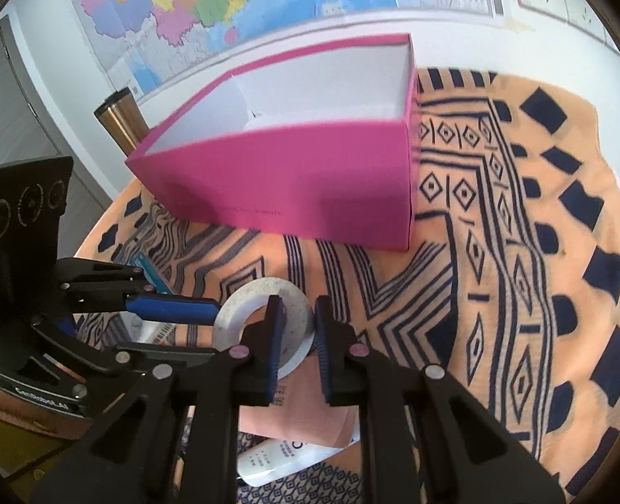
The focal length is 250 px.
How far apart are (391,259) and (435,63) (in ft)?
0.93

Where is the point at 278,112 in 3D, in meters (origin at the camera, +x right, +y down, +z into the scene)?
(-0.050, -0.230, 0.366)

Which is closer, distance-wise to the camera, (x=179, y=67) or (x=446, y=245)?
(x=446, y=245)

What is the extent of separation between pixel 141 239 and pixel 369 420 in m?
0.34

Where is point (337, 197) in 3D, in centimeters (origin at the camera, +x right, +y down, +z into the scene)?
(1.7, -3.3, 15.1)

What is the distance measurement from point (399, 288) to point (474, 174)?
0.463ft

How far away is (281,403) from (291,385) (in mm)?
12

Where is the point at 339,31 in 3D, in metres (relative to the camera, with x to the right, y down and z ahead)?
(0.047, -0.304, 0.245)

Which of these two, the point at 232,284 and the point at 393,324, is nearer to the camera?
the point at 393,324

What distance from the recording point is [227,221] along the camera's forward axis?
0.24m

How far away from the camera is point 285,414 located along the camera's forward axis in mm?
108

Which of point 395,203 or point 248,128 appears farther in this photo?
point 248,128

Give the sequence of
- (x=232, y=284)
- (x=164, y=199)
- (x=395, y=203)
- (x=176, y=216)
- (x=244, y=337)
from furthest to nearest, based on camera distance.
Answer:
(x=176, y=216), (x=164, y=199), (x=232, y=284), (x=395, y=203), (x=244, y=337)

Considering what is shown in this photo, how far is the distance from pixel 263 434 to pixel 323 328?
2.95 inches

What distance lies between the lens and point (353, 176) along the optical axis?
0.13 m

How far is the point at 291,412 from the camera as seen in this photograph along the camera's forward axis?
109 millimetres

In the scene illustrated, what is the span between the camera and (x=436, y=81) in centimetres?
23.7

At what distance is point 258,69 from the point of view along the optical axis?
0.30 metres

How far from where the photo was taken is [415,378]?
68mm

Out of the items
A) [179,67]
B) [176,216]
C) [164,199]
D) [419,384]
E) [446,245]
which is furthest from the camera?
[179,67]

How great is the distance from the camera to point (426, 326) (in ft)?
0.45

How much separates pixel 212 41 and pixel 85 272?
43.2 centimetres

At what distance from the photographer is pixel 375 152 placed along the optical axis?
0.11m
